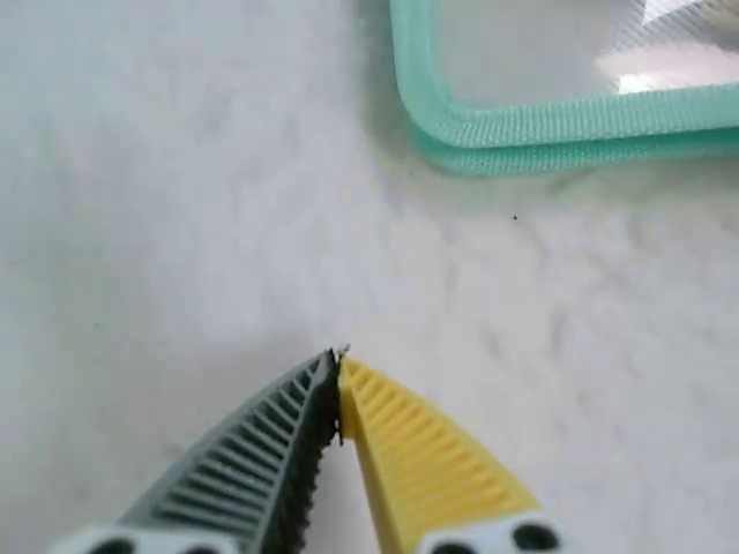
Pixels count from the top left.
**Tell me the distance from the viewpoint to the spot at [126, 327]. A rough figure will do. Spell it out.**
seven inches

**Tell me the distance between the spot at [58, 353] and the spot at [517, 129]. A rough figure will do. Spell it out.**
six inches

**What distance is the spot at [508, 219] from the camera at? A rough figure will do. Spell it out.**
six inches

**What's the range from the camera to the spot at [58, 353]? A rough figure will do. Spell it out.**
seven inches

